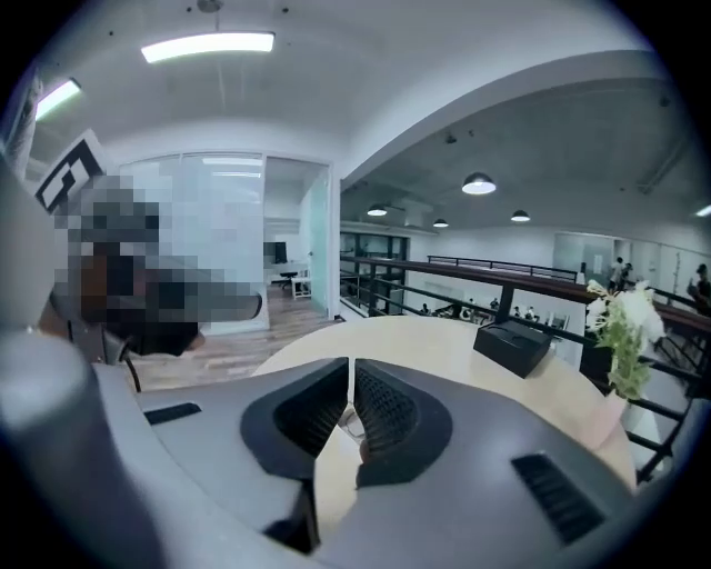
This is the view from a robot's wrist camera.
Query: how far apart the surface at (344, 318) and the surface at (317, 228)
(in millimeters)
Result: 1515 millimeters.
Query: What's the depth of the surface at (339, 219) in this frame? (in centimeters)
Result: 229.5 centimeters.
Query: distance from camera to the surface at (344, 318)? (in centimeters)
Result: 239.6 centimeters.
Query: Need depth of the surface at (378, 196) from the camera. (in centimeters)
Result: 496.8 centimeters.
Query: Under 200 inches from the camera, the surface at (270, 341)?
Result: Yes.
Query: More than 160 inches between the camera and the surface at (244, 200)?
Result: No.
